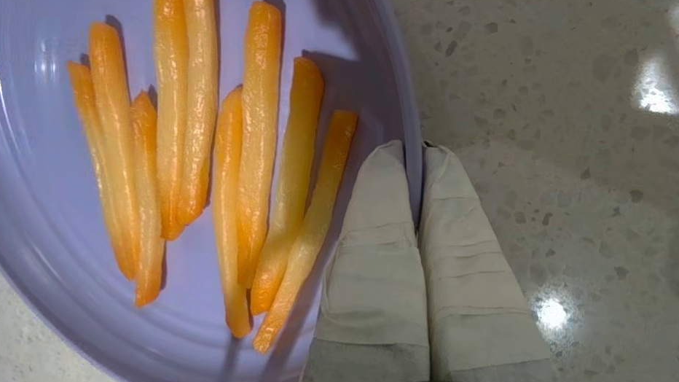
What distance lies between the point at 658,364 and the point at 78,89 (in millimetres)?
241

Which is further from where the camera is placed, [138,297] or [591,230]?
[138,297]

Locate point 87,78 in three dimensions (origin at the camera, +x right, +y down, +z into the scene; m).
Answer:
(-0.103, -0.046, 0.197)

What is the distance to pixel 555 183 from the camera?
0.144 m

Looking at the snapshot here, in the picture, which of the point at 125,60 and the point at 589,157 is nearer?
the point at 589,157

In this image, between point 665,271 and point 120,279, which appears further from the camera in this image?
point 120,279

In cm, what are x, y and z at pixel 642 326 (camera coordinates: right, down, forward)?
(9.9, 4.5, 14.7)

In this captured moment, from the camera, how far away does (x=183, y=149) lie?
18.1 centimetres

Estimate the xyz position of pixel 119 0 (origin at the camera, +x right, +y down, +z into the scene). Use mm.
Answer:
(-85, -74, 184)

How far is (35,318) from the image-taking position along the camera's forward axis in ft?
0.929

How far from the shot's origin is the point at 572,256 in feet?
0.488

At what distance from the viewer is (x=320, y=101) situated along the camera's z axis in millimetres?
153

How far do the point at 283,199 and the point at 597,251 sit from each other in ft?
0.343

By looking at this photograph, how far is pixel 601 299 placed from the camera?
0.490ft

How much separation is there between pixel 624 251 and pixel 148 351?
0.187m

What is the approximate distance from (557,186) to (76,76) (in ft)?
0.627

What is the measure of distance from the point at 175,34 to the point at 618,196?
158 mm

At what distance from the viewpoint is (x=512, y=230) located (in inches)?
6.00

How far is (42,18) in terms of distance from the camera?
7.68 inches

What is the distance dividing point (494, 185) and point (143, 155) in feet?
0.439

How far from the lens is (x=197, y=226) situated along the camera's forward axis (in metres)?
0.193
